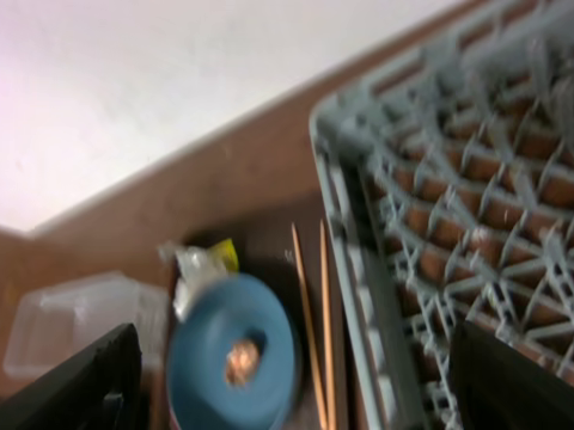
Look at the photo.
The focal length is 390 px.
**What's the depth to the point at (417, 117) (inches)?**
17.2 in

**How far off is the point at (539, 352) from whoever took this picture (inches)?**
12.1 in

**Estimate the distance between the camera and the point at (212, 36). Answer in inches.**
20.1 in

**quick check: the point at (293, 309) or the point at (466, 118) closer to cam?**
the point at (466, 118)

**I'd like the distance from the camera to the point at (56, 32). Answer in inches.**
19.7 in

